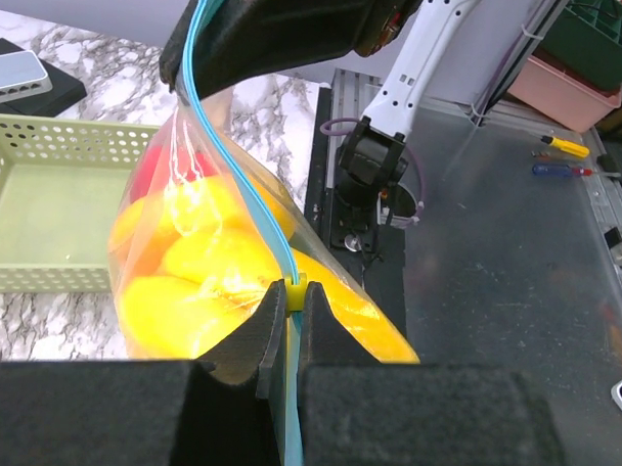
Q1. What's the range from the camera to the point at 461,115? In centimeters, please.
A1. It's about 81.2 cm away.

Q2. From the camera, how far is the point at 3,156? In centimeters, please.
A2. Close to 52.7 cm.

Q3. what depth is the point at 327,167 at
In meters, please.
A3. I'd estimate 0.664 m.

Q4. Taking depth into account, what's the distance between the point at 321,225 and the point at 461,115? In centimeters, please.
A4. 42.7 cm

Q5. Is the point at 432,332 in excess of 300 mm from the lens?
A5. Yes.

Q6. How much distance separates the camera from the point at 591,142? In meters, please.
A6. Roughly 0.855 m from the viewpoint.

